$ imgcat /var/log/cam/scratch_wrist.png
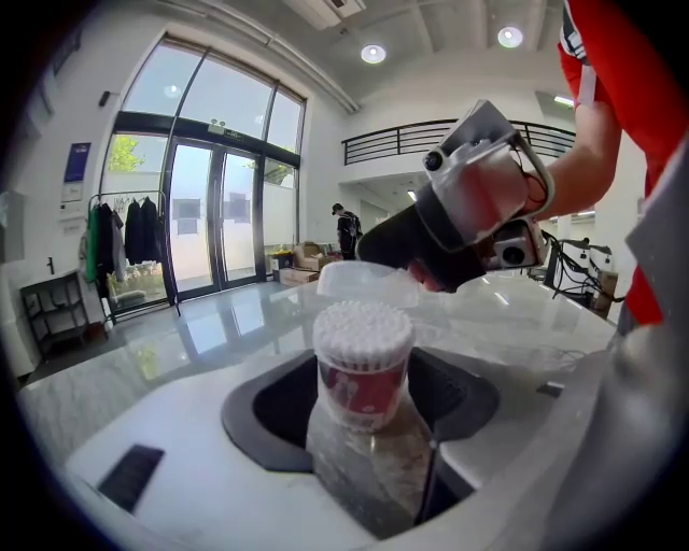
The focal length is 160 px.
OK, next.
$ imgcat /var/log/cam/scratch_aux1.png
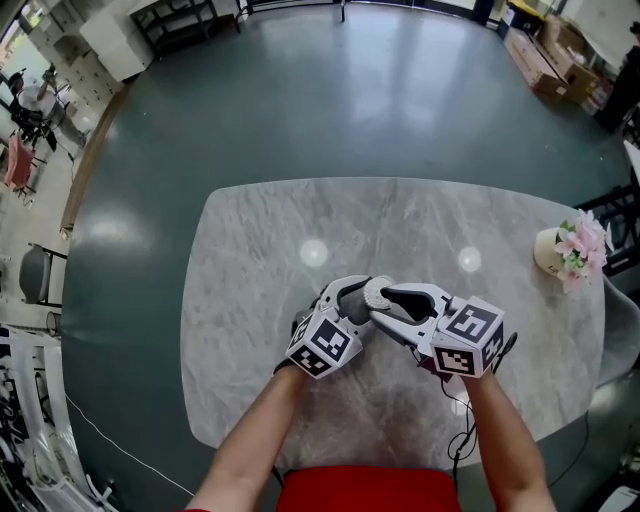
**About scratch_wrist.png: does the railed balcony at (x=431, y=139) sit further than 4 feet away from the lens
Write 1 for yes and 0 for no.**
1

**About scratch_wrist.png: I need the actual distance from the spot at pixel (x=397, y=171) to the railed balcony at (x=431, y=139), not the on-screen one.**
3.3 feet

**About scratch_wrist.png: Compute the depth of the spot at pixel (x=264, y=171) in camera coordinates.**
7.8 feet

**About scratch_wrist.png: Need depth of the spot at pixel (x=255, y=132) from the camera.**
6.7 feet

